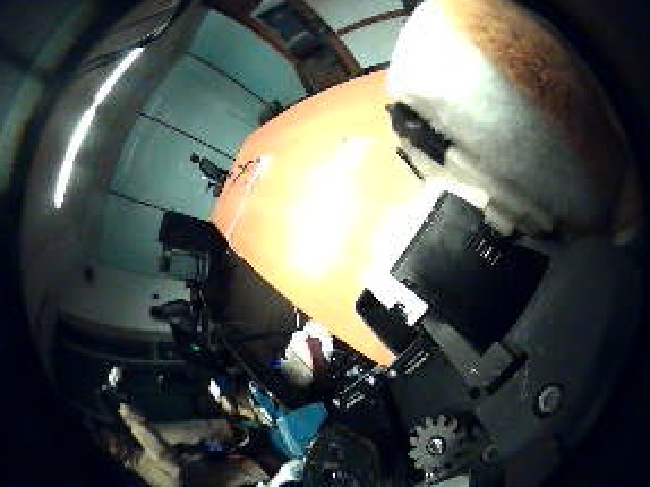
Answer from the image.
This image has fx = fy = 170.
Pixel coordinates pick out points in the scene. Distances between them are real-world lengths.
* **the spot at (186, 195) to the spot at (304, 266) straight line:** 5.55 m
* **viewer distance to the spot at (304, 266):** 0.69 m
* **farther item, the spot at (220, 279) vs the spot at (315, 306):** the spot at (220, 279)
* **the spot at (313, 311) camera range:** 0.61 m
* **the spot at (186, 195) depth estimate:** 4.15 m
* **lens-to-spot at (288, 96) distance:** 3.36 m
* **Distance (the spot at (277, 121), the spot at (220, 279)):** 3.09 m
* **the spot at (277, 121) range from camera:** 1.41 m
